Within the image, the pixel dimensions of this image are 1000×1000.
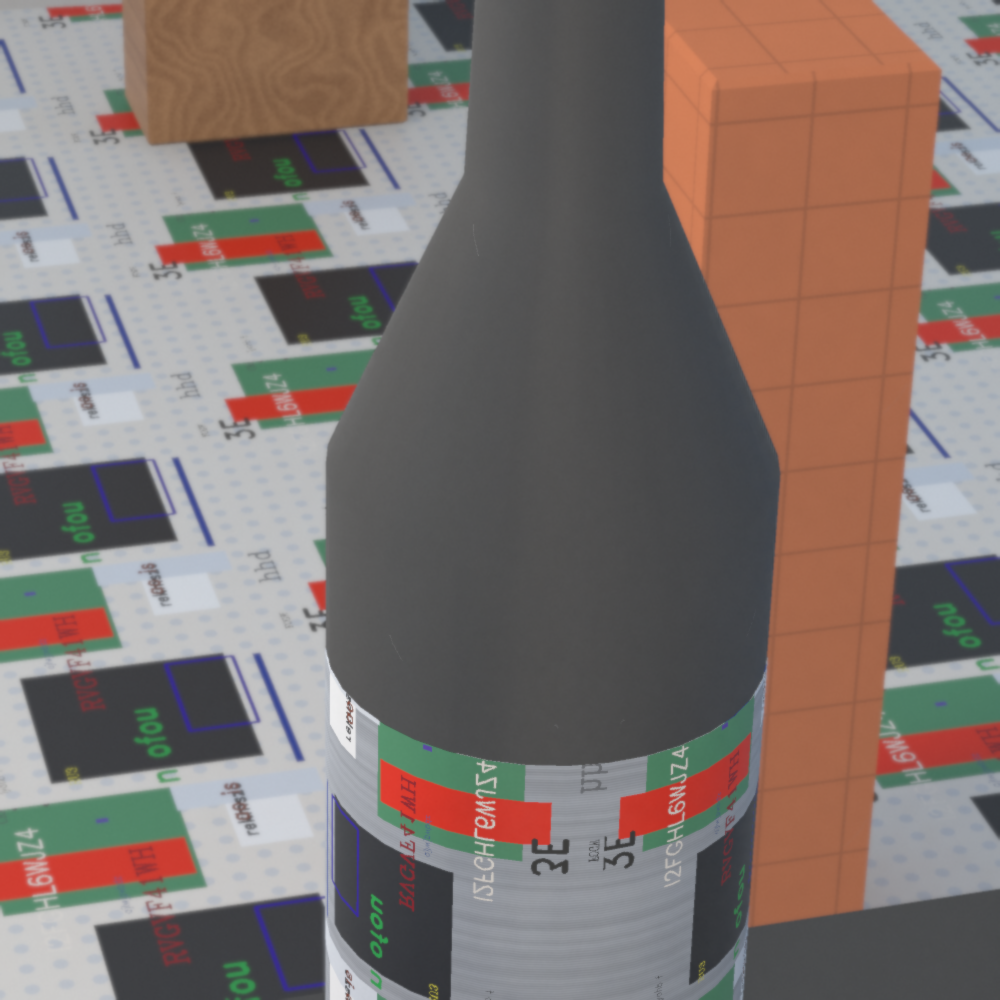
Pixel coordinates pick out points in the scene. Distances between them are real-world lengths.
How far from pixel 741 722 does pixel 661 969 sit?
0.046m

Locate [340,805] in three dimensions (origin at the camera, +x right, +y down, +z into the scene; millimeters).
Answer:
(-27, 52, 591)

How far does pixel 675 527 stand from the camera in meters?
0.547

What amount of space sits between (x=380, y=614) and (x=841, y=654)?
56.65 inches

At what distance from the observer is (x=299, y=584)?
2.479m

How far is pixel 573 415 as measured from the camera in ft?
1.770

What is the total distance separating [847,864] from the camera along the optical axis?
2.059 meters

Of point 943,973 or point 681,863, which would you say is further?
point 943,973

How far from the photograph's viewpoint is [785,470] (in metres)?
1.908

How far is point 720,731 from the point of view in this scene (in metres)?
0.572

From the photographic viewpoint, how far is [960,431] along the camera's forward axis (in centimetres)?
270.7

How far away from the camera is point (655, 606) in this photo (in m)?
0.549

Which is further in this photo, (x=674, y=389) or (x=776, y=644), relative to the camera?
(x=776, y=644)

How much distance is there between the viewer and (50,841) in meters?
2.195

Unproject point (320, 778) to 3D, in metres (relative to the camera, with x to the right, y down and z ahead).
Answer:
(-0.118, 0.183, 2.264)

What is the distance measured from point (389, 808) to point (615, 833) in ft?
0.126

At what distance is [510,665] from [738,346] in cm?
132.0

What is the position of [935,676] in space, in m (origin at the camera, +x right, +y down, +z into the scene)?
(0.303, 0.123, 2.392)

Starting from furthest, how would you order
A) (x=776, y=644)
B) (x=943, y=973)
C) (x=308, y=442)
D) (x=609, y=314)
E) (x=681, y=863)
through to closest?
1. (x=308, y=442)
2. (x=776, y=644)
3. (x=943, y=973)
4. (x=681, y=863)
5. (x=609, y=314)

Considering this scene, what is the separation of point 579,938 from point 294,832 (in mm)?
1645

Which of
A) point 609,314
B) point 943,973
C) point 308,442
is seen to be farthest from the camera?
point 308,442

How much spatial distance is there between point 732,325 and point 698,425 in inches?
51.55

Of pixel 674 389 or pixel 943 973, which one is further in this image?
pixel 943 973
